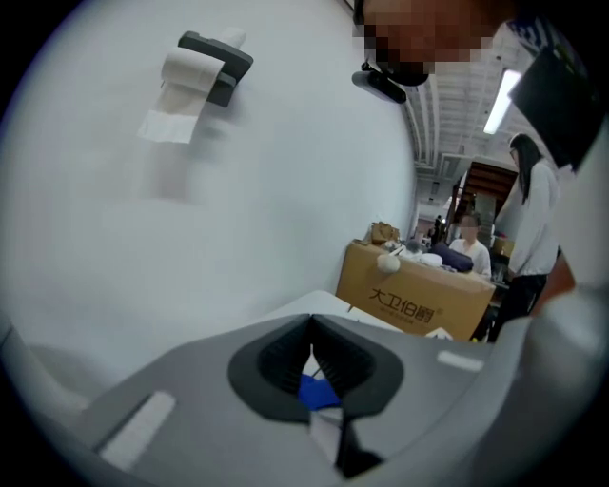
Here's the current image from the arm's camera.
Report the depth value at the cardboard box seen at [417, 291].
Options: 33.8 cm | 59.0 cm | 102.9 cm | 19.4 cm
59.0 cm
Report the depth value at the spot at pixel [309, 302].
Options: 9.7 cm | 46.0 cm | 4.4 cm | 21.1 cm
46.0 cm
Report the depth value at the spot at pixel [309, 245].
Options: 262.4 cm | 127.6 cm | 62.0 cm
62.0 cm
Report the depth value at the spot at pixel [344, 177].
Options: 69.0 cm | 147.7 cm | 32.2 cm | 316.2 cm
69.0 cm
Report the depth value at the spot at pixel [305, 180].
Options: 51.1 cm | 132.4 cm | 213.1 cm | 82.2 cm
51.1 cm
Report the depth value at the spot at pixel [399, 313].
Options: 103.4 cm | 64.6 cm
64.6 cm
